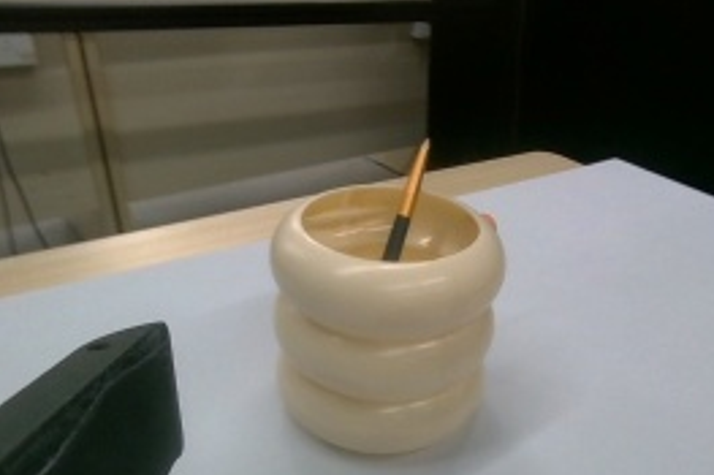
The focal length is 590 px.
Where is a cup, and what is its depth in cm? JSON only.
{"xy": [384, 324], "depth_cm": 22.7}
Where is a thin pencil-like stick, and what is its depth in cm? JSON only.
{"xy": [397, 237], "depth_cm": 27.8}
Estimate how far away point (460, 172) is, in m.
0.657
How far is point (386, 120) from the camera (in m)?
1.898
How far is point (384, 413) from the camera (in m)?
0.254
